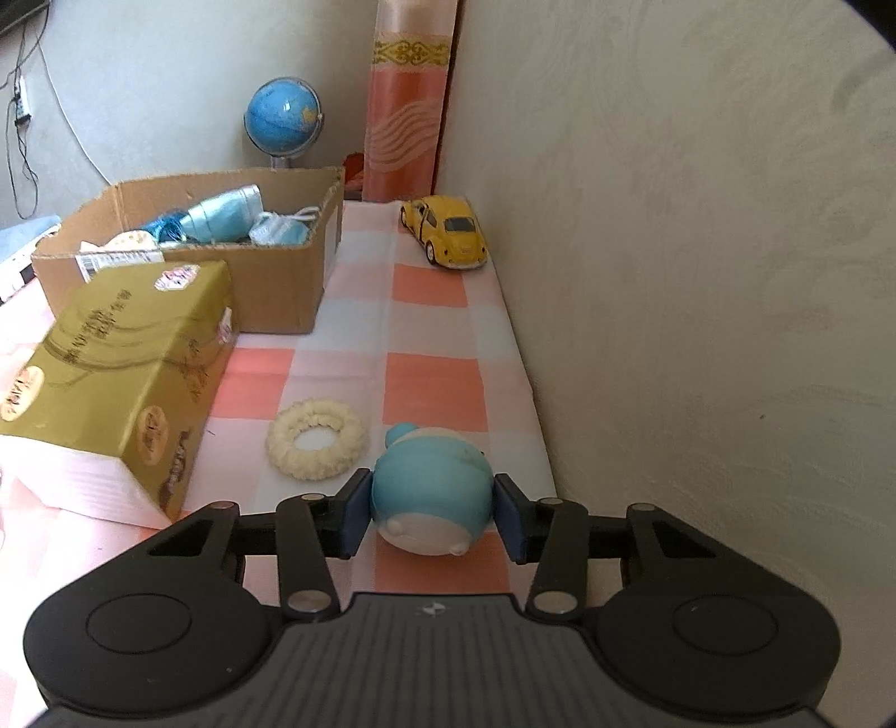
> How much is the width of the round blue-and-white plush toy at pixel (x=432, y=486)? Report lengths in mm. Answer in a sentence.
For the round blue-and-white plush toy at pixel (x=432, y=486), the width is 38 millimetres.
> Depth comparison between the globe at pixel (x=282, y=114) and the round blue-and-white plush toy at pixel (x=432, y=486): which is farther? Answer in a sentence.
Seen from the camera, of the globe at pixel (x=282, y=114) and the round blue-and-white plush toy at pixel (x=432, y=486) the further one is the globe.
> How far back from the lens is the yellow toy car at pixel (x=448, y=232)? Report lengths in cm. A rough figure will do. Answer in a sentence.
In camera coordinates, the yellow toy car at pixel (x=448, y=232) has a depth of 32 centimetres.
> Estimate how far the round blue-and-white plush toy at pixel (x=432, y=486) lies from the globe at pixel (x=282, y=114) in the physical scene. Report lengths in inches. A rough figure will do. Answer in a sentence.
distance from the globe at pixel (x=282, y=114) to the round blue-and-white plush toy at pixel (x=432, y=486) is roughly 41 inches
